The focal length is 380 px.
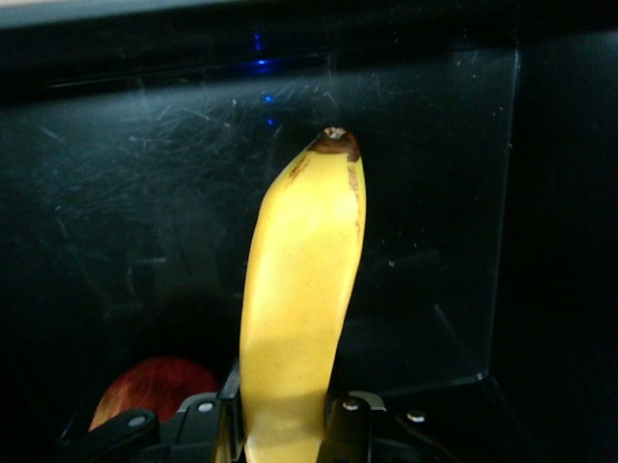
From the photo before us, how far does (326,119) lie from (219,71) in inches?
2.11

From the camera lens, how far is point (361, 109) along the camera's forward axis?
0.181 meters

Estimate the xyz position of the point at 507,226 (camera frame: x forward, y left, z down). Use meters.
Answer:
(0.208, -0.109, -0.005)

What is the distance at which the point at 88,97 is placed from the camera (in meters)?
0.168

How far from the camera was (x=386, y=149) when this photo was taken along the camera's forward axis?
0.624ft

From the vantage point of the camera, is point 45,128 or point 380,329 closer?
point 45,128

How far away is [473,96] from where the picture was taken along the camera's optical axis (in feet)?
0.600

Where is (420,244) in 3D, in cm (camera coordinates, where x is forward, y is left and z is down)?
(21.3, -6.2, 0.5)

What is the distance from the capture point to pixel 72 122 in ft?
0.563

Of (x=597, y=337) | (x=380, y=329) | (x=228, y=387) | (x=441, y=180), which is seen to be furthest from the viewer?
(x=380, y=329)

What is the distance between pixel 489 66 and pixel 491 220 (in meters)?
0.082

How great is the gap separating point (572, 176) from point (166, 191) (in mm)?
189

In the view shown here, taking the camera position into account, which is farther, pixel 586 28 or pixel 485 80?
pixel 485 80

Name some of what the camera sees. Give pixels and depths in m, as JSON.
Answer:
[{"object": "red streaked apple", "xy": [155, 387], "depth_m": 0.193}, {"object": "yellow banana", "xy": [301, 280], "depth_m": 0.108}]

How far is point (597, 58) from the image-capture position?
5.61 inches

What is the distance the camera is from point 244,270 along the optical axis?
0.693 feet

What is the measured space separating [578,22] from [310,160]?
0.416ft

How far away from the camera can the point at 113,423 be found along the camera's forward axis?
0.352 feet
